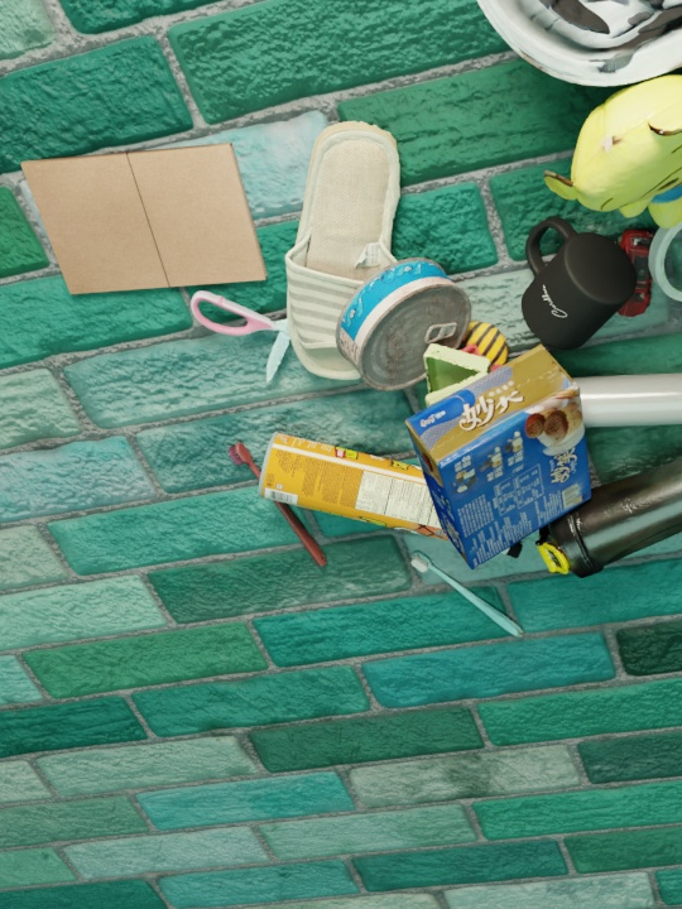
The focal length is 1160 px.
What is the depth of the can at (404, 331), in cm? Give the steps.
Opposite edges: (361, 379), (457, 284)
Real size across the line of sight: about 13.0 cm
Size in pixels = sqrt((457 - 361)^2 + (379 - 284)^2) = 135 px
Depth = focal length * real size / size in pixels = 1160 * 13.0 / 135 = 111.7 cm
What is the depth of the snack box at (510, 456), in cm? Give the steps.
Opposite edges: (429, 493), (583, 411)
Real size across the line of sight: about 17.4 cm
Size in pixels = sqrt((583 - 429)^2 + (493 - 411)^2) = 174 px
Depth = focal length * real size / size in pixels = 1160 * 17.4 / 174 = 116.0 cm
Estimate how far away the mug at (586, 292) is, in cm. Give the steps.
Opposite edges: (558, 217), (558, 351)
Real size across the line of sight: about 12.7 cm
Size in pixels = 351 - 217 = 134 px
Depth = focal length * real size / size in pixels = 1160 * 12.7 / 134 = 109.9 cm
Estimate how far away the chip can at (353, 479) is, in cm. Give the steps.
Opposite edges: (261, 470), (436, 511)
Real size across the line of sight: about 19.8 cm
Size in pixels = sqrt((436 - 261)^2 + (511 - 470)^2) = 180 px
Depth = focal length * real size / size in pixels = 1160 * 19.8 / 180 = 127.6 cm
